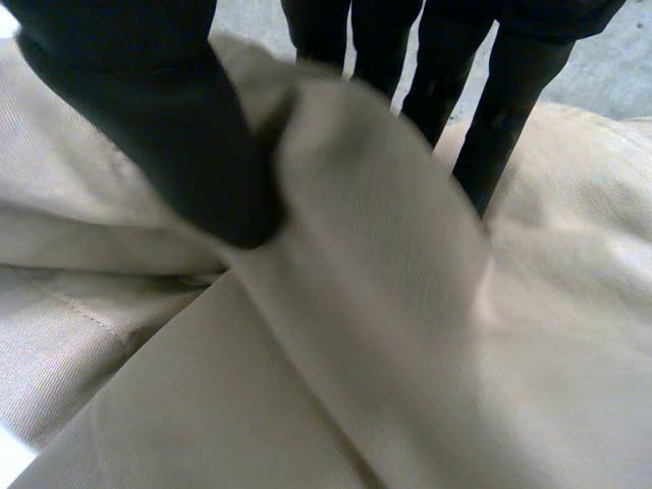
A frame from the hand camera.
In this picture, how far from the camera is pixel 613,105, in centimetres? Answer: That's 51.2 cm.
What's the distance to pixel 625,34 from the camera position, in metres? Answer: That's 0.484 m.
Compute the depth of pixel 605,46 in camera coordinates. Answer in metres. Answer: Somewhere near 0.495 m.
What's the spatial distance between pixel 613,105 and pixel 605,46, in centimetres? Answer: Just about 7.3 cm.
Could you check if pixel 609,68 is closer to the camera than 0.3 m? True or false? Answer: False.
